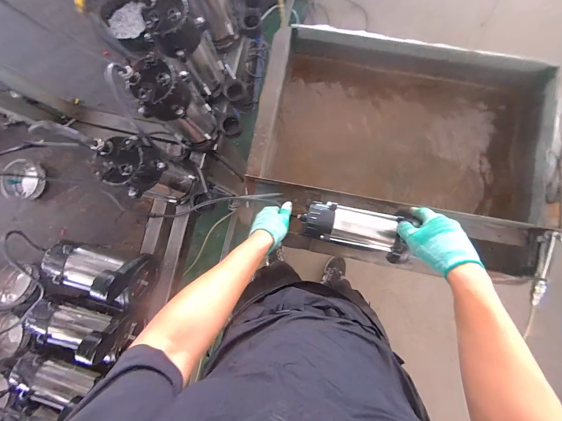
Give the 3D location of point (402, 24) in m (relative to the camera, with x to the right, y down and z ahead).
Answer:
(0.767, -1.175, 1.553)

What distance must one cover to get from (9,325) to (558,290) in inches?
96.40

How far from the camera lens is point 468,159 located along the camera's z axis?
0.703 metres

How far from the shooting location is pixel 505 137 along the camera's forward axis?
70.4 centimetres

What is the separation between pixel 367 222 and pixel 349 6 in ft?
4.717

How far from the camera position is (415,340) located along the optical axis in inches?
51.05

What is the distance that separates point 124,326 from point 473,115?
40.94 inches

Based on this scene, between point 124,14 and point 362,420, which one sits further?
point 124,14

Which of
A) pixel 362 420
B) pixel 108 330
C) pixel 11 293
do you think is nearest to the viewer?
pixel 362 420

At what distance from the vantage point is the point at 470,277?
349 mm

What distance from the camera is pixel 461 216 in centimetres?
58.8

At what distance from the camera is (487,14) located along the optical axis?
53.53 inches

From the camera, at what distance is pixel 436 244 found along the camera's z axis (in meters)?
0.389

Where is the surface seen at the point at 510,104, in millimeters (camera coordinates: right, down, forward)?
(630, -293, 676)

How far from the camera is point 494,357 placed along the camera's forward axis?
0.314 meters

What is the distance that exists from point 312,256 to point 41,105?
1.192 m

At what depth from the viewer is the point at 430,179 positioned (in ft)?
2.323

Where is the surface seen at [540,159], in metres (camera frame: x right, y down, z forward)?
(0.645, -0.127, 0.612)

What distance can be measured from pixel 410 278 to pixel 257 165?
1068mm

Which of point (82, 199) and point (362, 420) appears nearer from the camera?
point (362, 420)

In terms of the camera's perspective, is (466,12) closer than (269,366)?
No

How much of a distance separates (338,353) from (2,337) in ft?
2.746

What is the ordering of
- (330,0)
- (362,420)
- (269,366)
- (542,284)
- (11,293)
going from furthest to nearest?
(330,0) → (11,293) → (542,284) → (269,366) → (362,420)
